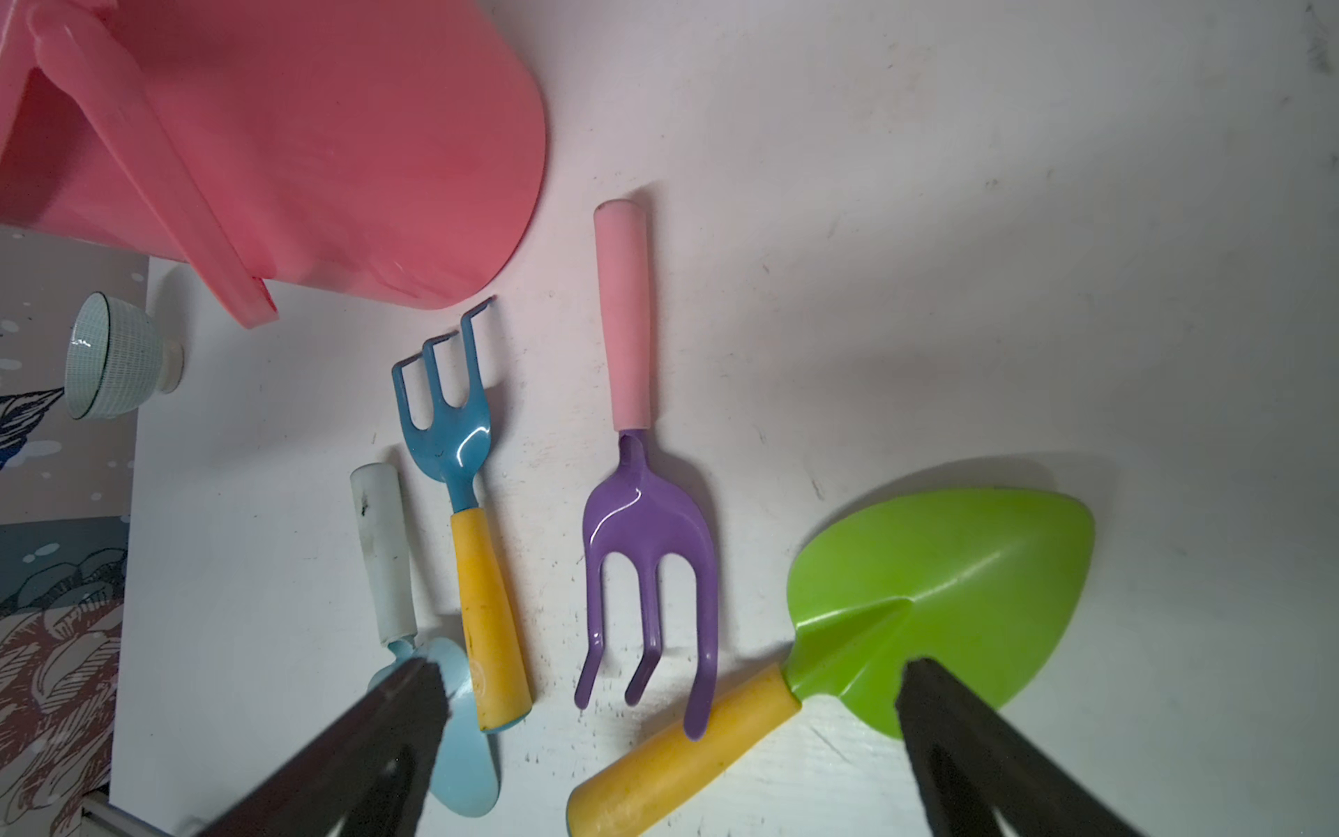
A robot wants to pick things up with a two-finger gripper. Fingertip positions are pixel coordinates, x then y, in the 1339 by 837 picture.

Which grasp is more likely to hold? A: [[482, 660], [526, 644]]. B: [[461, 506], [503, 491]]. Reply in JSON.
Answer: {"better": "B", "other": "off_balance"}

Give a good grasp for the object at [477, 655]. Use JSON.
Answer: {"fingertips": [[447, 531], [551, 611]]}

